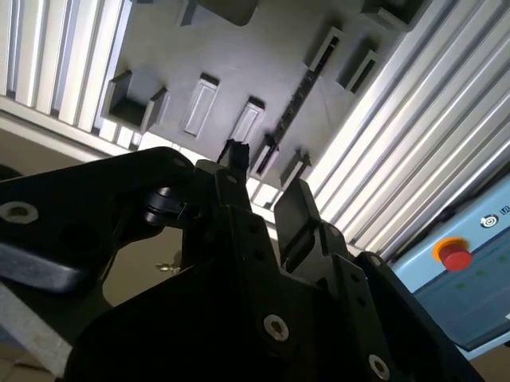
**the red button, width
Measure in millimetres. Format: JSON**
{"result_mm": 30}

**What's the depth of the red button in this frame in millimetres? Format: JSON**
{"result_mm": 330}

